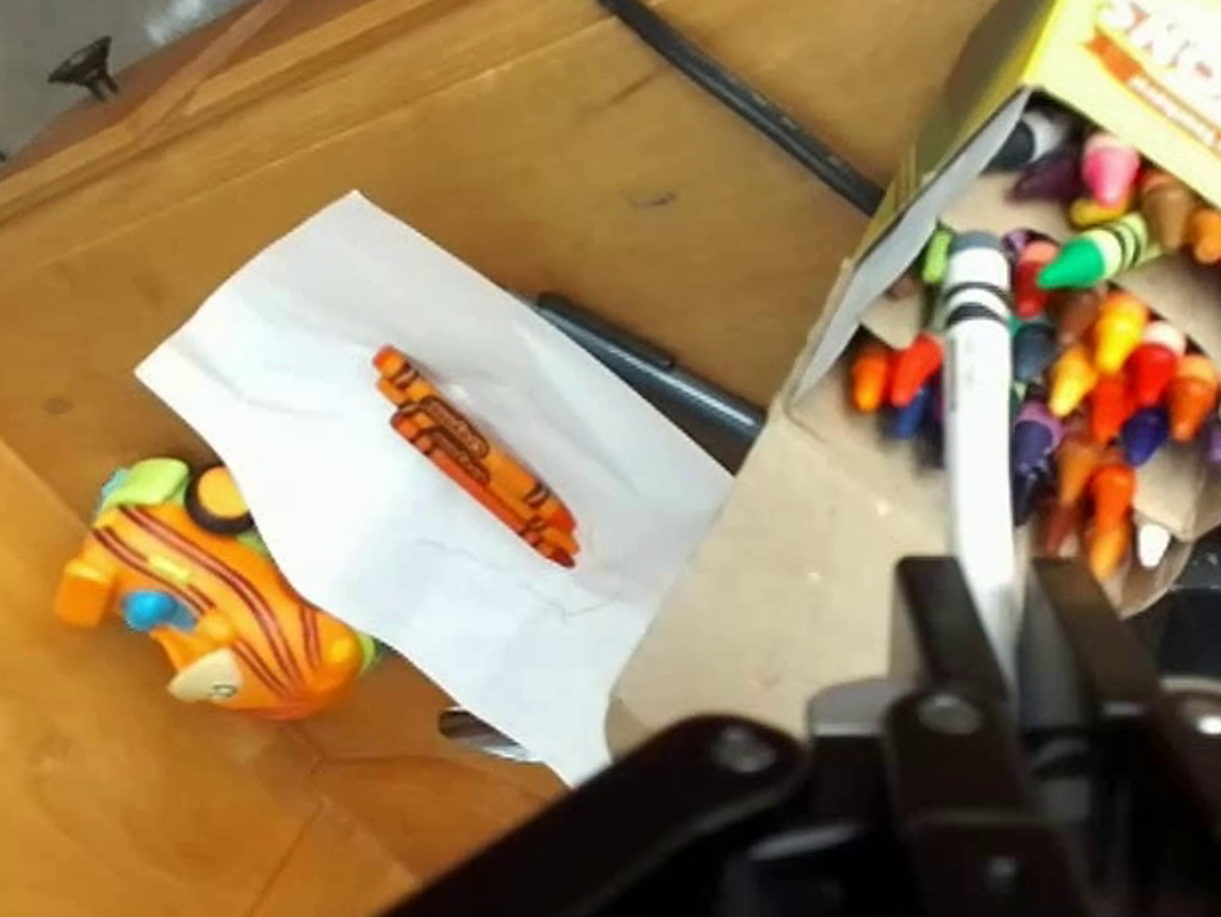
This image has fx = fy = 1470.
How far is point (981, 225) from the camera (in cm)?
24.4
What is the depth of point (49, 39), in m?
1.593
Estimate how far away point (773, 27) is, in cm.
34.7
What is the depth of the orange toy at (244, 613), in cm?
55.2
